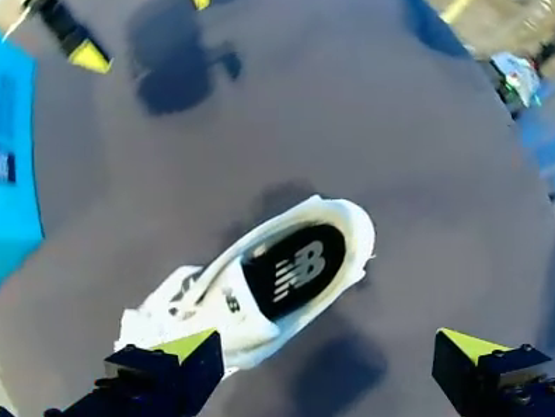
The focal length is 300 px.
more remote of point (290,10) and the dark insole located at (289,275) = point (290,10)
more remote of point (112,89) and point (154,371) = point (112,89)
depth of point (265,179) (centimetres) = 30.4
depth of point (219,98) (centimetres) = 32.3
